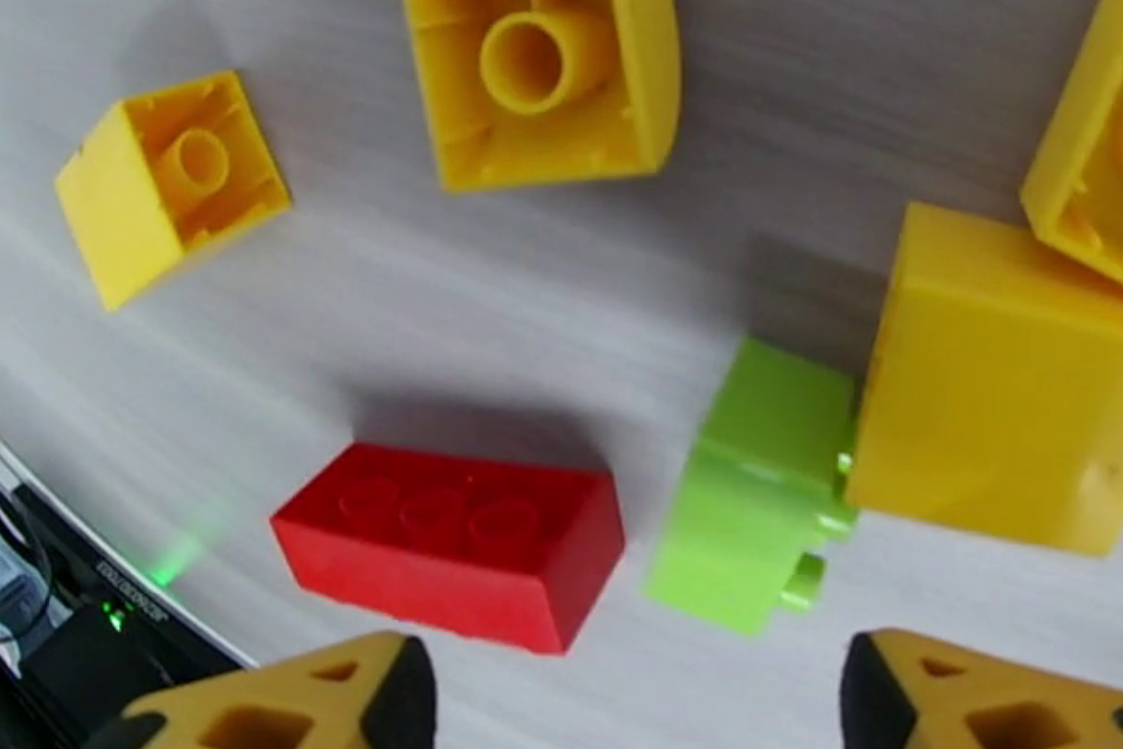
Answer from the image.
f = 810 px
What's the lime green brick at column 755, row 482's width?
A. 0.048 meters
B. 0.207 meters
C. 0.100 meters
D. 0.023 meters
D
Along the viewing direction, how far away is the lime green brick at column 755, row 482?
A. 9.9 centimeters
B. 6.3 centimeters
A
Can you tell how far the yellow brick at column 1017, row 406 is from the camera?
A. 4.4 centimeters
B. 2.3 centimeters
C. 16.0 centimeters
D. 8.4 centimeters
D
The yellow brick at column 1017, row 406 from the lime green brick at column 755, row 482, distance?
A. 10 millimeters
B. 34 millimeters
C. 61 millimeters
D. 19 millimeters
B
